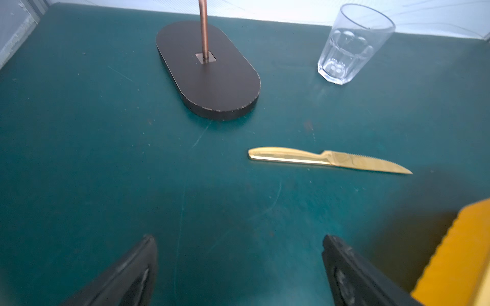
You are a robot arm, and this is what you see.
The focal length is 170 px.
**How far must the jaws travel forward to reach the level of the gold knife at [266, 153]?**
12.3 cm.

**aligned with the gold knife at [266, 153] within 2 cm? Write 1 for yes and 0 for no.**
0

